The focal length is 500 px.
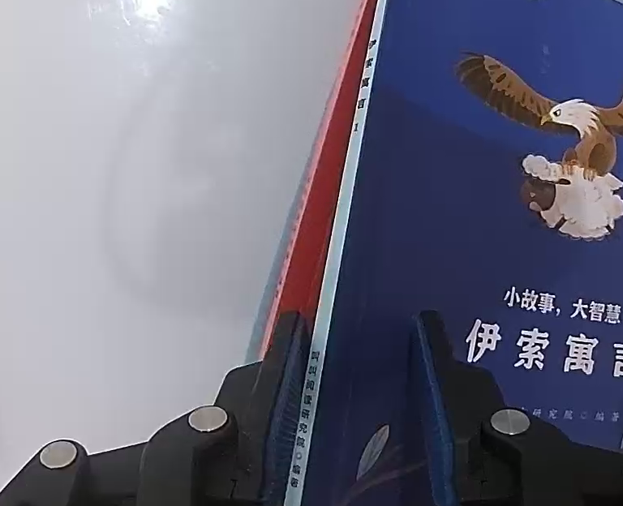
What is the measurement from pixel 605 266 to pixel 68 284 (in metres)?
0.15

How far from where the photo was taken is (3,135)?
12.9 centimetres

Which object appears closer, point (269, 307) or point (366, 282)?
point (366, 282)

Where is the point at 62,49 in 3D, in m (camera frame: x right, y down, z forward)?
(-0.080, -0.061, 0.134)

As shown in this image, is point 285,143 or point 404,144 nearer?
point 404,144

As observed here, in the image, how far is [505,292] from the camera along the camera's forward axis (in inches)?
4.87

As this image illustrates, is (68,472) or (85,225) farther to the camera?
(85,225)

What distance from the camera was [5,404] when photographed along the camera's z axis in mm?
124

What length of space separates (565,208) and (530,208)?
0.041ft

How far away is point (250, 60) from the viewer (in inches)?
5.72

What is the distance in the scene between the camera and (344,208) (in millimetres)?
115

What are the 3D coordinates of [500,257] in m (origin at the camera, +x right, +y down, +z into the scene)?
(0.049, 0.002, 0.124)

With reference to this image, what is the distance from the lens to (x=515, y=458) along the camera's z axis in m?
0.07

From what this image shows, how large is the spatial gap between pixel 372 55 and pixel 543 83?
0.181 ft

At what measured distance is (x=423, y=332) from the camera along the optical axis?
0.357 ft

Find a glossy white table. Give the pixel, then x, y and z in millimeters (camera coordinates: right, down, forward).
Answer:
[40,23], at (-91, -71, 133)

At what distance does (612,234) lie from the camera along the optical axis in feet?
0.42

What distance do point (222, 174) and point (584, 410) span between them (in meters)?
0.12
